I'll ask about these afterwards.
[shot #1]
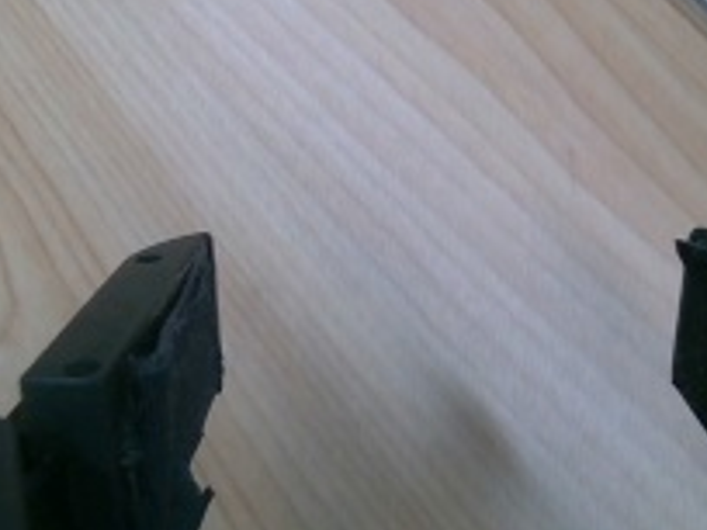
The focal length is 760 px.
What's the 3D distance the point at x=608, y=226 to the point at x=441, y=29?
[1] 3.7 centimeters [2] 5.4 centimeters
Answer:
2
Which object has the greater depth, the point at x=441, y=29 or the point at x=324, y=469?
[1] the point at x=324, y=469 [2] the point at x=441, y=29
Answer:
2
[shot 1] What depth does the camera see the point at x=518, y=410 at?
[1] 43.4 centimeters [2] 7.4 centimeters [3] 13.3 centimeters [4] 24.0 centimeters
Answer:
3
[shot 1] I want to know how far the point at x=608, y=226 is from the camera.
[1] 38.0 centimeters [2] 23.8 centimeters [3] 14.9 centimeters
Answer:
3
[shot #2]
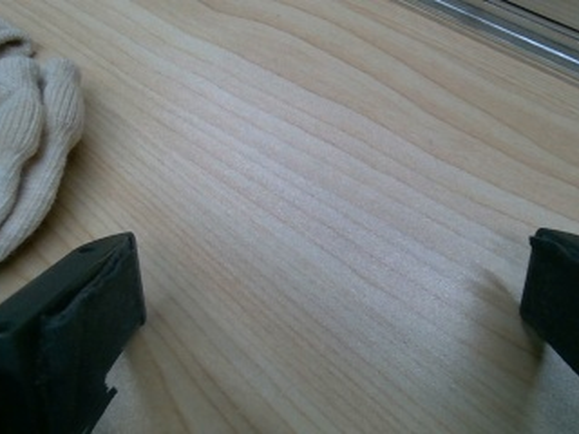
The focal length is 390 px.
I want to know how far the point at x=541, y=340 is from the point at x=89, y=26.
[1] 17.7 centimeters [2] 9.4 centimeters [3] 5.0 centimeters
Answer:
1
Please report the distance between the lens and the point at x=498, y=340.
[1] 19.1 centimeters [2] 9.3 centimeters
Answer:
2
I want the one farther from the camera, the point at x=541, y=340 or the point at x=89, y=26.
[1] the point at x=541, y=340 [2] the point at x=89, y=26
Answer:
2
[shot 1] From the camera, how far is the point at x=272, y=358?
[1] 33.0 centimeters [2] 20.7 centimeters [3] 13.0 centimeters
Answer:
3
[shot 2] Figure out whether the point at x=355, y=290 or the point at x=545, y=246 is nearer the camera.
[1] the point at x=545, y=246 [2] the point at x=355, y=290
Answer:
1
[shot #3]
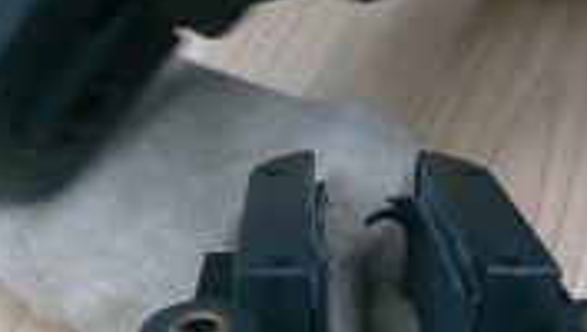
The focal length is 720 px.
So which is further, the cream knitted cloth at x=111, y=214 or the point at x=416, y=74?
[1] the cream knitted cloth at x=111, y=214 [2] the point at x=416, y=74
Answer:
2
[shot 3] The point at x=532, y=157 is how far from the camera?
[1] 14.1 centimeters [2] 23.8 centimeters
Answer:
1
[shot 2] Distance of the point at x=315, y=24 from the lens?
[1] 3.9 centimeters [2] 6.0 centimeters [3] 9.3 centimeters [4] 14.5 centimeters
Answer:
4
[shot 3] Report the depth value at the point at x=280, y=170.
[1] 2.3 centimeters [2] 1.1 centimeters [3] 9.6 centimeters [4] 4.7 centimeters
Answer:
3
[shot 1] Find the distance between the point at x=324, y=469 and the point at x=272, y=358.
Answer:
2.0 centimeters.
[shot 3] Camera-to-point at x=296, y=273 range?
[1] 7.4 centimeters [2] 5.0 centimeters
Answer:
1
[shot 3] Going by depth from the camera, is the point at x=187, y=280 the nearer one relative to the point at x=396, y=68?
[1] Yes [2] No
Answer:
1
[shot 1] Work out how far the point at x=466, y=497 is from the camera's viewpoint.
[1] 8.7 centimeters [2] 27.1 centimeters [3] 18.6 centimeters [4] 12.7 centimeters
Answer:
4
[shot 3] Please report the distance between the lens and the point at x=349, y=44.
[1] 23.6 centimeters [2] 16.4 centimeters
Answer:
2
